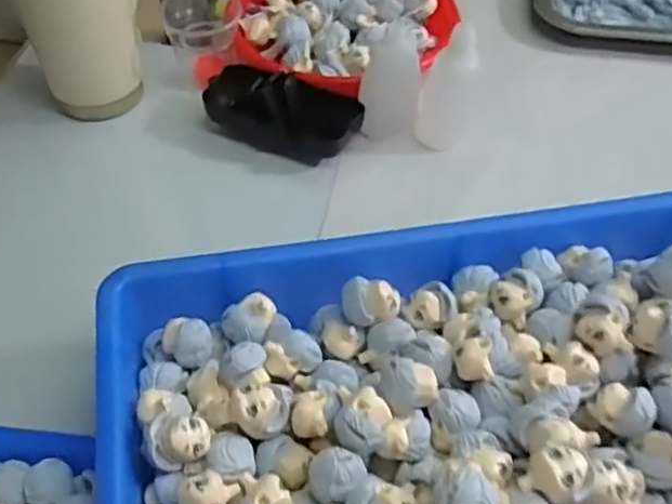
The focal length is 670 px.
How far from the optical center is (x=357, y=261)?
0.358 m

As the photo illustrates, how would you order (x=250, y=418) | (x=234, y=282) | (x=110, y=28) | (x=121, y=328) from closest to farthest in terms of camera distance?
(x=250, y=418)
(x=121, y=328)
(x=234, y=282)
(x=110, y=28)

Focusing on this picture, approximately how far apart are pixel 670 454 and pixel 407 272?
0.492 ft

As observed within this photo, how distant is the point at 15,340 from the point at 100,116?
7.28 inches

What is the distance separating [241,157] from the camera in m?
0.483

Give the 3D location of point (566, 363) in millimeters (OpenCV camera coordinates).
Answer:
(106, 53, 313)

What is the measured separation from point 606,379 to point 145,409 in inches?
8.62

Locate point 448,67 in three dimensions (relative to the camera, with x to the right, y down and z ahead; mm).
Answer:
(72, -118, 453)

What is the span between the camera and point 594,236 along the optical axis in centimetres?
38.1

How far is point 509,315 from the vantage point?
339mm

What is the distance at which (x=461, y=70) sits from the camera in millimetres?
452

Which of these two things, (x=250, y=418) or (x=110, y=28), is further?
(x=110, y=28)

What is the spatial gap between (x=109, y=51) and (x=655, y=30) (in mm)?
422

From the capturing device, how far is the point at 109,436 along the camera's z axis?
0.271 m

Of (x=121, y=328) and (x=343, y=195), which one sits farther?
(x=343, y=195)

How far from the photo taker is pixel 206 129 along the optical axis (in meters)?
0.495

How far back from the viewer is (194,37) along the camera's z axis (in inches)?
19.58

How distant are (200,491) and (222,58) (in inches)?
13.64

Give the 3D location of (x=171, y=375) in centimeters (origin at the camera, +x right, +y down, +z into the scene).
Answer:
(-8.1, 6.1, 31.8)

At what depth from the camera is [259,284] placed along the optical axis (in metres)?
0.348

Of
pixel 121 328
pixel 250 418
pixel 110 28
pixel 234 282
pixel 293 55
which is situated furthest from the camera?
pixel 293 55

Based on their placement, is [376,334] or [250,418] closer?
[250,418]

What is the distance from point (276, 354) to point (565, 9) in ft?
1.398
